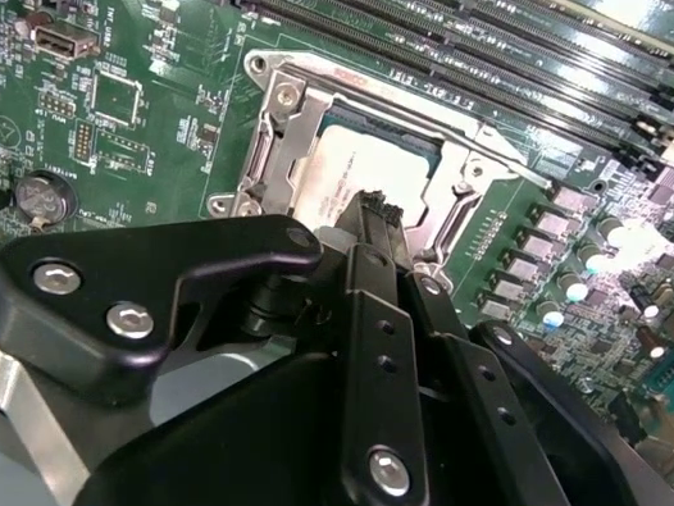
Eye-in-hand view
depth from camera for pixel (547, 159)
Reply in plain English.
Measured from the camera, pixel (547, 159) is 177 mm away.

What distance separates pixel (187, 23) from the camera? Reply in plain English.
The distance between the lens and pixel (187, 23) is 164 mm.

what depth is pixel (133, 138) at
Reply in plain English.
The depth at pixel (133, 138) is 185 mm.

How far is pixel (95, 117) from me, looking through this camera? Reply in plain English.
The camera sees pixel (95, 117) at a depth of 182 mm.

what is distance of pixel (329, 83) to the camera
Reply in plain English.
From the viewpoint of this photo, pixel (329, 83) is 167 mm away.

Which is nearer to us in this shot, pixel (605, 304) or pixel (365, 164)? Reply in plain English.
Comparing how far pixel (605, 304) and pixel (365, 164) are from the camera, the nearer is pixel (365, 164).

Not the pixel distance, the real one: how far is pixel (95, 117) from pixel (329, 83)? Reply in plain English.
Pixel (95, 117) and pixel (329, 83) sit about 87 mm from each other.

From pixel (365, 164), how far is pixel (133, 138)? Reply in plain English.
Measured in 3D, the distance from pixel (365, 164) to pixel (133, 138) is 86 mm.

